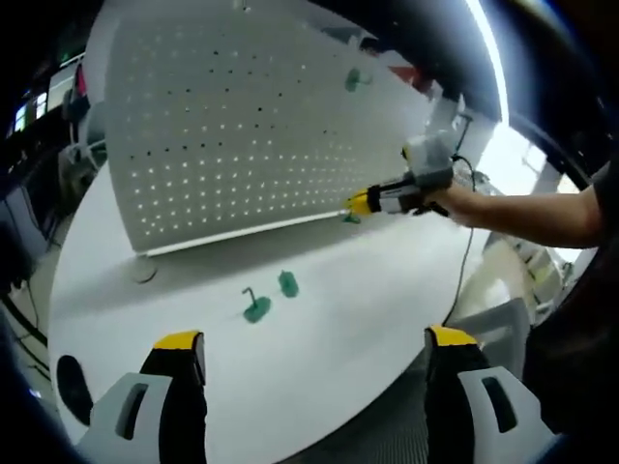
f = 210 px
<question>Which has the larger depth value, the white table located at (319, 329) or the spot at (427, 323)?</question>
<answer>the spot at (427, 323)</answer>
<question>From this vantage point, how far off is the spot at (297, 98)? Use centimetres.</question>
<answer>25.9 centimetres</answer>
<question>Could you estimate how much farther the spot at (454, 93) is from the camera than the small round disc located at (145, 274)? Use centimetres.</question>
<answer>297.1 centimetres</answer>
<question>Along the camera's depth axis, how much farther is the spot at (350, 154) than the spot at (271, 395)? Use centimetres.</question>
<answer>22.0 centimetres</answer>
<question>Depth of the spot at (371, 382) from the viewer? Use centimetres.</question>
<answer>22.4 centimetres</answer>
<question>distance camera the spot at (359, 397)
Use centimetres.</question>
<answer>20.4 centimetres</answer>
<question>I want to know how far the small round disc located at (145, 274) is from the white table located at (319, 329). Use centimetres.</question>
<answer>29.2 centimetres</answer>
